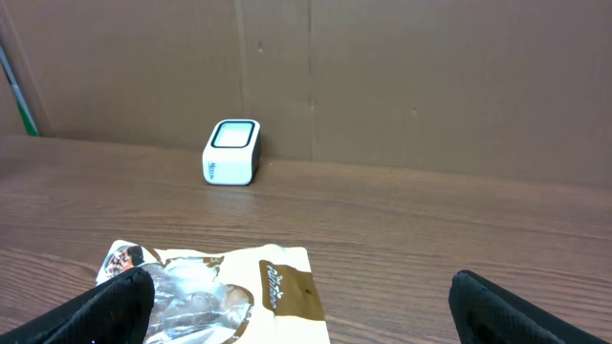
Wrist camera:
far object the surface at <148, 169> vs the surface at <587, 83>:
The surface at <148, 169>
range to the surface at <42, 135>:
88.2 centimetres
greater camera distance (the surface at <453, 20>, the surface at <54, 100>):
The surface at <54, 100>
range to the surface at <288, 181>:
57.0 centimetres
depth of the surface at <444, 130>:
56.1 centimetres
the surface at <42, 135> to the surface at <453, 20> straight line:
107.3 centimetres
